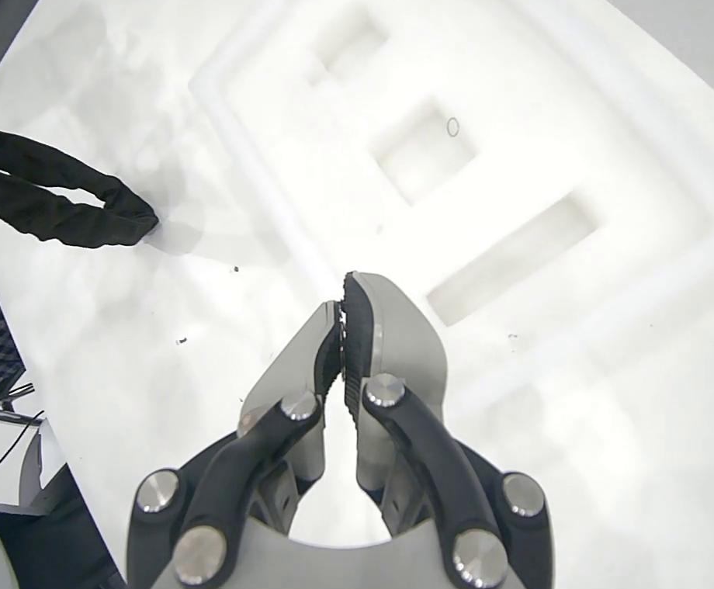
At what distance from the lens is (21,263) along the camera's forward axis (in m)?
0.402

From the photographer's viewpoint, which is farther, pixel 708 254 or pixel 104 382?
pixel 104 382

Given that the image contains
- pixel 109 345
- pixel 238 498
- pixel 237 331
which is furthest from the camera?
pixel 109 345

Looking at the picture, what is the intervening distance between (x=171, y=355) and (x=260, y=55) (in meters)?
0.250

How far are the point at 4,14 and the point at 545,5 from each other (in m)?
1.284

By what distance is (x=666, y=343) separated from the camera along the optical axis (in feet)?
0.642

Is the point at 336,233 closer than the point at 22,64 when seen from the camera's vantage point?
Yes

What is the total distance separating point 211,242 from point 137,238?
0.199ft

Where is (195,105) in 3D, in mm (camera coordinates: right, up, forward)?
(-143, 167, 317)

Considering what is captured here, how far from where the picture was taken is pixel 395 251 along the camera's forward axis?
225 mm

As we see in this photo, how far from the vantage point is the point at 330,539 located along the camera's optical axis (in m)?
0.268

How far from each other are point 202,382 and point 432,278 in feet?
0.709

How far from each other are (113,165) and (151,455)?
0.916ft

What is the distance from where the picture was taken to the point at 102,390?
1.150 ft

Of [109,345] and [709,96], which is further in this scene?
[109,345]

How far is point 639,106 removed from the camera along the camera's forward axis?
0.181 meters

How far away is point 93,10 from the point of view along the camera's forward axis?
1.226 ft

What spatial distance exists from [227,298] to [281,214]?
3.84 inches

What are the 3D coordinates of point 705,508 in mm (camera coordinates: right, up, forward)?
(198, -121, 191)

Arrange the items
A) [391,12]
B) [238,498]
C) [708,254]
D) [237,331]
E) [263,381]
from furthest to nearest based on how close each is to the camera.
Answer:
[237,331], [391,12], [708,254], [263,381], [238,498]

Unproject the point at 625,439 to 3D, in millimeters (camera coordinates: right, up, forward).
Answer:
(156, -84, 207)

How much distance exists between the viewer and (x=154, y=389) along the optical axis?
0.328 m

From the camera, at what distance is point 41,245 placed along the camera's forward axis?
0.389m
